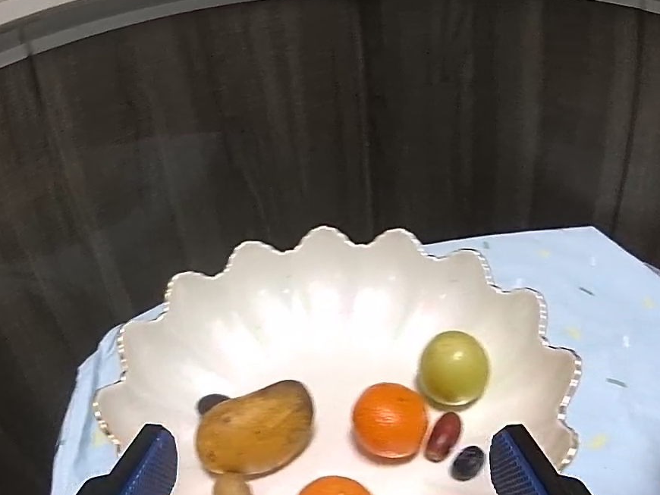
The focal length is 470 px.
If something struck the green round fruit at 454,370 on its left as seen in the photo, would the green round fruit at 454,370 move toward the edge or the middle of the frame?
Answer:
the edge
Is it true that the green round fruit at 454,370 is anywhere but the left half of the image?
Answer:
yes
